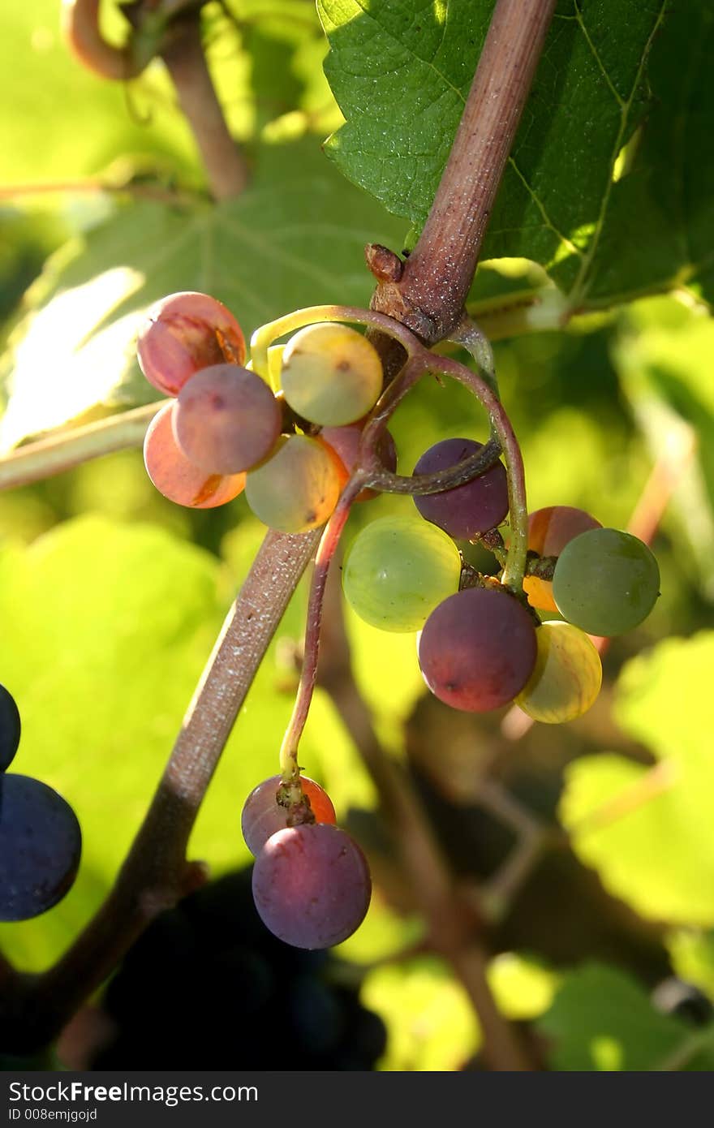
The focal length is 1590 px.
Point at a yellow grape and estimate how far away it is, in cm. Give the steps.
Location: (562, 674)
Opposite edges: (549, 723), (573, 626)
Apparent size = √((573 - 549)² + (723 - 626)²) = 100 px
Real size ≈ 1.2 cm
Depth = focal length × real size / apparent size = 1590 × 1.2 / 100 = 19.1 cm
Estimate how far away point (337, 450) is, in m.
0.186
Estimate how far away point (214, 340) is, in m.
0.186
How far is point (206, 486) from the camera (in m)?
0.191
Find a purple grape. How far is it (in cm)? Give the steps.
Location: (311, 885)
Opposite edges: (306, 824), (317, 946)
Apparent size = √((317 - 306)² + (946 - 824)²) = 122 px
Real size ≈ 1.5 cm
Depth = focal length × real size / apparent size = 1590 × 1.5 / 122 = 19.5 cm
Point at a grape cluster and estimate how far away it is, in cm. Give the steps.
Location: (378, 560)
Opposite edges: (211, 298), (459, 708)
Apparent size = √((459 - 211)² + (708 - 298)²) = 479 px
Real size ≈ 5.6 cm
Depth = focal length × real size / apparent size = 1590 × 5.6 / 479 = 18.6 cm
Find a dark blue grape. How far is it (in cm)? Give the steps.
Location: (466, 497)
Opposite edges: (436, 443), (485, 531)
Apparent size = √((485 - 436)² + (531 - 443)²) = 101 px
Real size ≈ 1.2 cm
Depth = focal length × real size / apparent size = 1590 × 1.2 / 101 = 18.9 cm
